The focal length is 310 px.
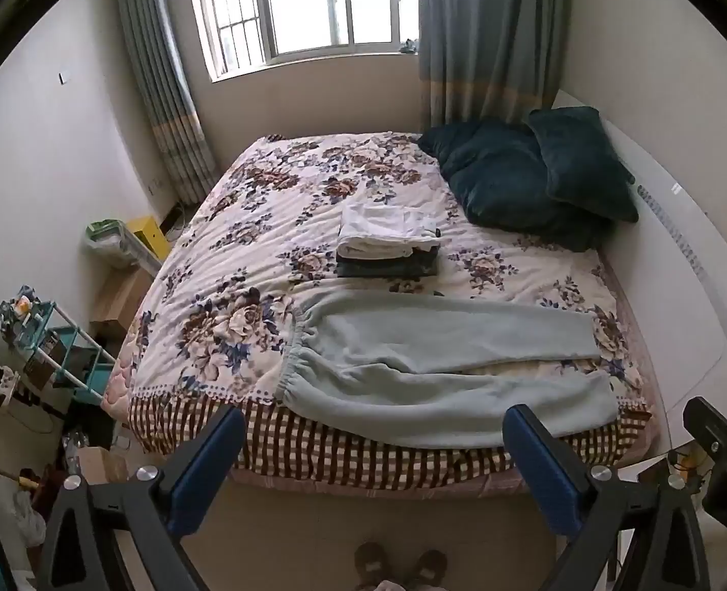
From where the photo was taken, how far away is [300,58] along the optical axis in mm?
1836

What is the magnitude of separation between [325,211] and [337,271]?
412 millimetres

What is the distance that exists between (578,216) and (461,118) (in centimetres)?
124.2

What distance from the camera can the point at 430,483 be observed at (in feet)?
2.329

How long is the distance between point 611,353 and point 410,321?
77.3 centimetres

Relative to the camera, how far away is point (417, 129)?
2081 millimetres

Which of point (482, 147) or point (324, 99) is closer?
point (482, 147)

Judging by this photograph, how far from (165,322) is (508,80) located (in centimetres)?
245.7

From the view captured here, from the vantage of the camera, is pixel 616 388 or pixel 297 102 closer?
pixel 616 388

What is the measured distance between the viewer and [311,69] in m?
1.796

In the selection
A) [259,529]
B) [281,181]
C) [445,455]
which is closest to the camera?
[445,455]

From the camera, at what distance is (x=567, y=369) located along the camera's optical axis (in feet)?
2.734

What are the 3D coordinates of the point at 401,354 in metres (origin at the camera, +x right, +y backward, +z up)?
(0.113, -0.907, -0.174)

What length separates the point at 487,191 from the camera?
121.3 centimetres

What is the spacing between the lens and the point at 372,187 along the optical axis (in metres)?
1.521

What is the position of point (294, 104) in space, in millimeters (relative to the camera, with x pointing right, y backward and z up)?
(-533, -2018, 1471)

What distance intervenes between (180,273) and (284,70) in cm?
167.6

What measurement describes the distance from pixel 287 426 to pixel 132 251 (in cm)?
178.5

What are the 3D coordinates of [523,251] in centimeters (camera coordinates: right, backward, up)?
(67.0, -118.0, 19.4)

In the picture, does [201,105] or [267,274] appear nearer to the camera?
[267,274]

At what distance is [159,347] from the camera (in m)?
0.986

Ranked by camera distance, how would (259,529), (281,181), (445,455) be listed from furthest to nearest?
(281,181), (259,529), (445,455)

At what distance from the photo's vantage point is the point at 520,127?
1.546 metres
